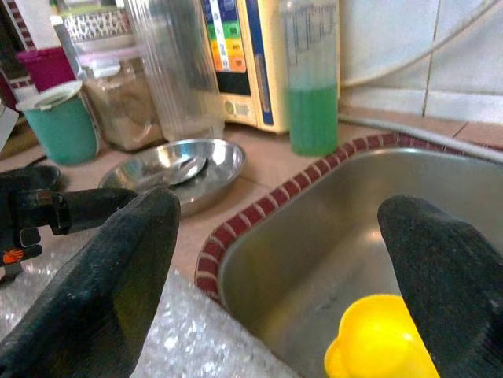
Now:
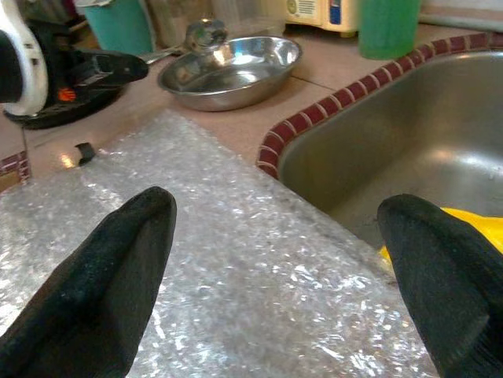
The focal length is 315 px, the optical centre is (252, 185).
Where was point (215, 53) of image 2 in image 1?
[160, 155]
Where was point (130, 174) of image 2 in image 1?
hidden
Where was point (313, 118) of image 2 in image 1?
[251, 219]
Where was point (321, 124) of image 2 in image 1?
[260, 224]
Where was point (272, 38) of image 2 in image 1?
[211, 140]
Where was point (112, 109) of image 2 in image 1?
hidden
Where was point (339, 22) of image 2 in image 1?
[271, 123]
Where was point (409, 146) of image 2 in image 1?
[346, 231]
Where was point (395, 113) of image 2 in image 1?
[329, 203]
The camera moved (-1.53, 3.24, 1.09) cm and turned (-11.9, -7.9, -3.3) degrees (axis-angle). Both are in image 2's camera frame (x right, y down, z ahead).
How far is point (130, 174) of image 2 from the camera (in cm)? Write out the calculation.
Match in image 1: hidden, so can't triangulate
Depth by eye: about 23.8 cm
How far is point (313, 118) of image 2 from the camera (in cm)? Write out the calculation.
Match in image 1: (251, 219)
Lens distortion: small
Corrected for the turn = (251, 219) rotated by (11.9, 7.9, 3.3) degrees = (295, 154)
Parallax in y = 154 - 118 = 36 px
Pixels from centre = 154 - 185 = -31 px
Depth = (focal length * move down - pixels from centre * move ahead) / parallax = (315 * 3.24 - (-31) * 1.09) / 36 = (1020.6 - (-33.79)) / 36 = 1054.39 / 36 = 29.3 cm
